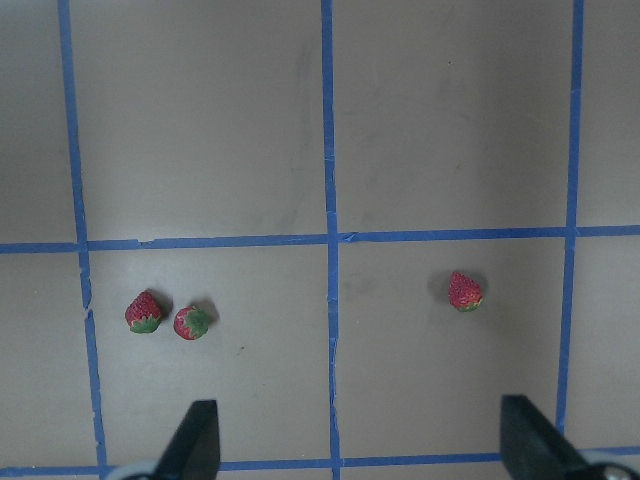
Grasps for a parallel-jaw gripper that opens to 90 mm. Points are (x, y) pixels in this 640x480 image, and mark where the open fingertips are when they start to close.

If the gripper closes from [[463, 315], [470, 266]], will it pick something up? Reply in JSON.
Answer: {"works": true}

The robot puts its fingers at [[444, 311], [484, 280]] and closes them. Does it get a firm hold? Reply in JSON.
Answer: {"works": true}

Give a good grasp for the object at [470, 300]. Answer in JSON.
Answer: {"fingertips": [[444, 311], [477, 271]]}

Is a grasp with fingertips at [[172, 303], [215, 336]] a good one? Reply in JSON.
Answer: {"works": true}

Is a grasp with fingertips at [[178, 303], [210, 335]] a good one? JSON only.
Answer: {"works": true}

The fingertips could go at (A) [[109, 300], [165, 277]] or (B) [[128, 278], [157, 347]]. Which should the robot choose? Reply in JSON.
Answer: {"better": "B", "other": "slips"}

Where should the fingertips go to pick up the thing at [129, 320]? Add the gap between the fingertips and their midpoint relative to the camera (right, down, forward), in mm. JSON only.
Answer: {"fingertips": [[119, 323], [174, 295]], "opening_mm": 61, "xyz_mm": [-171, 67, 454]}

